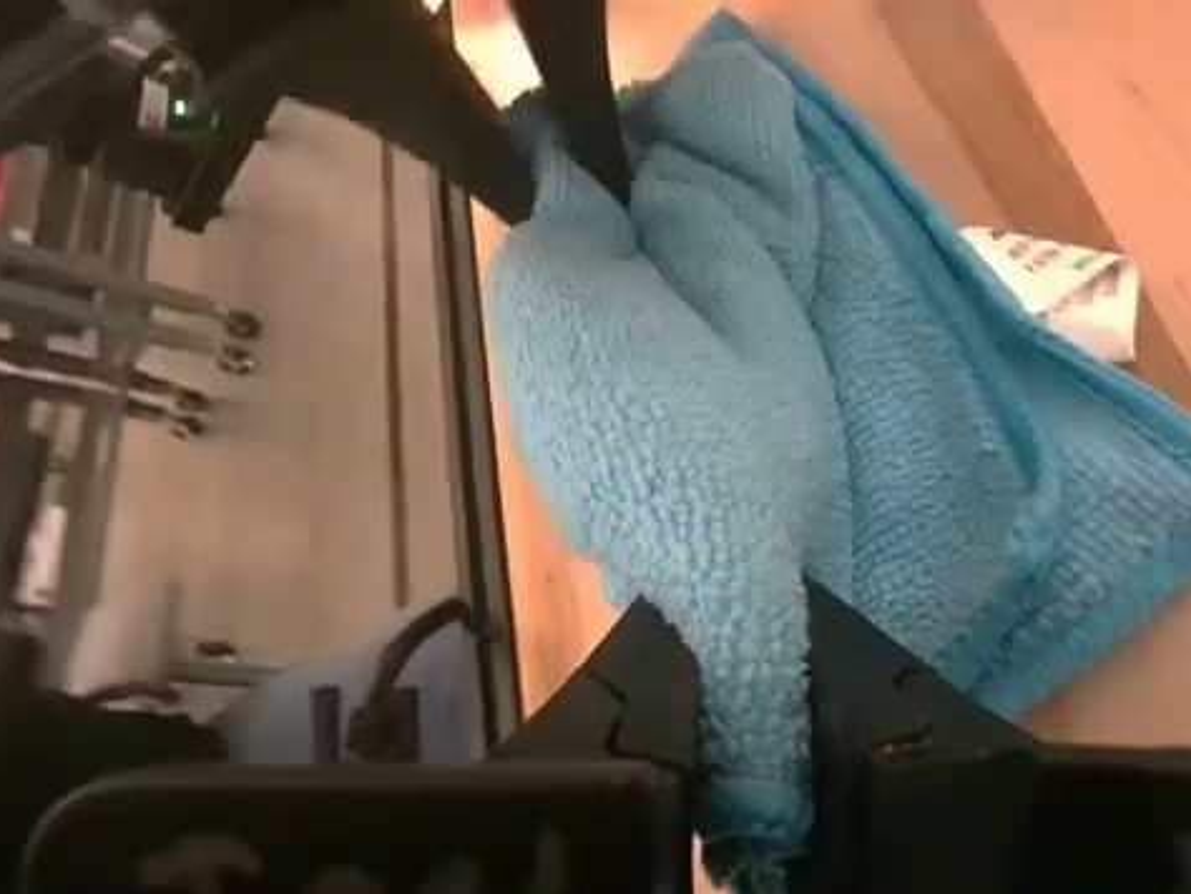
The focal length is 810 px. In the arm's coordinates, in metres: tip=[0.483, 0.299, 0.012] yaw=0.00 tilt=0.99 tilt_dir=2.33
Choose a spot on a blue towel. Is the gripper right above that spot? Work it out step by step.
Blue towel: at (800, 410)
Spot straight below the gripper: (713, 591)
Error right in the picture ≈ 0.018 m
Error up in the picture ≈ 0.020 m
Picture right, in the arm's axes = (cos(yaw), sin(yaw)) = (cos(0.00), sin(0.00)) = (1.000, 0.000)
Picture up, in the arm's axes = (-sin(yaw), cos(yaw)) = (0.000, 1.000)
Move = error right * picture right + error up * picture up = 0.018 * (1.000, 0.000) + 0.020 * (0.000, 1.000) = (0.018, 0.020) m
New position = tip + move = (0.483, 0.299) + (0.018, 0.020) = (0.501, 0.319) m
Distance to move = sqrt(0.018^2 + 0.020^2) = 0.027 m
Lined up (within 0.02 m)? 0.027 >= 0.02, so no
